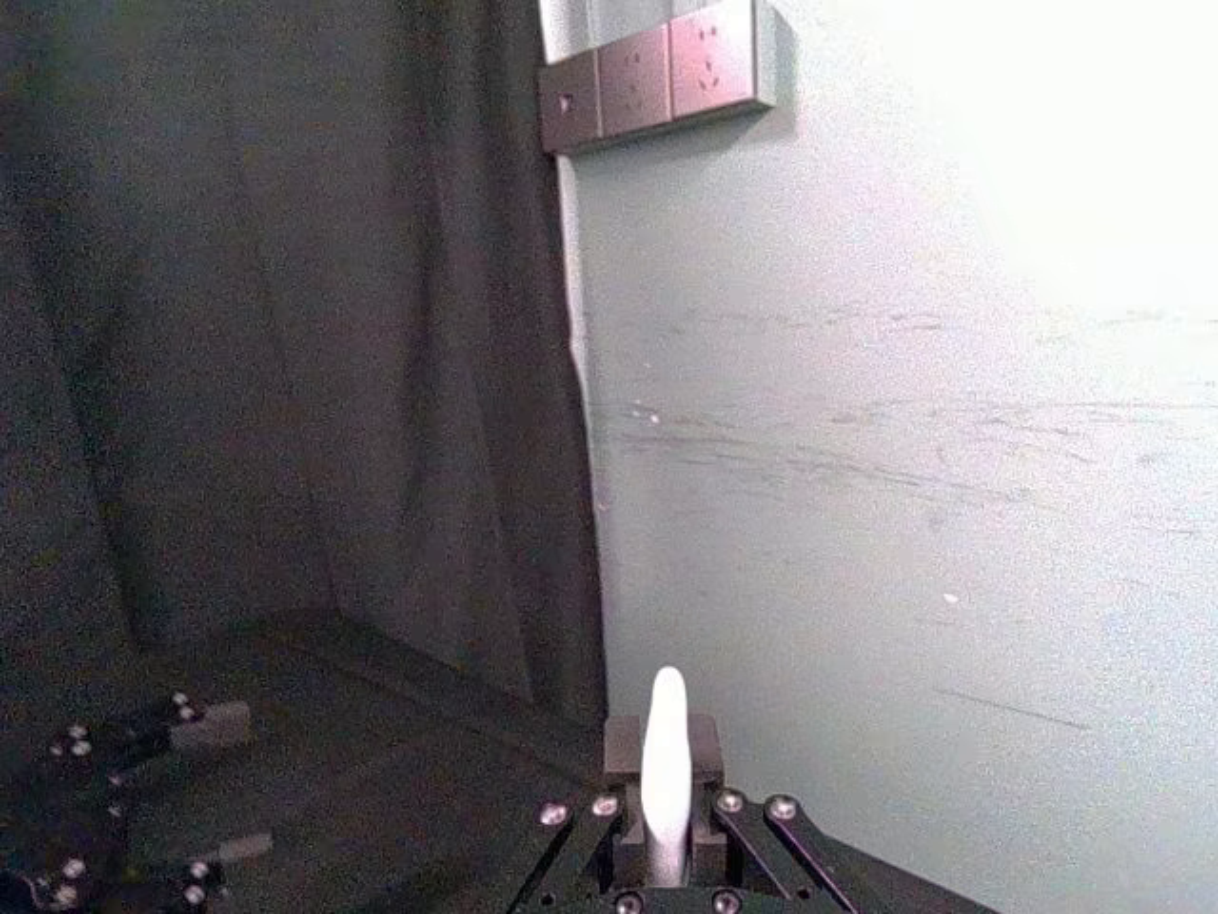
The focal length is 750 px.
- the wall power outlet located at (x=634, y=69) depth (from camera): 727 millimetres
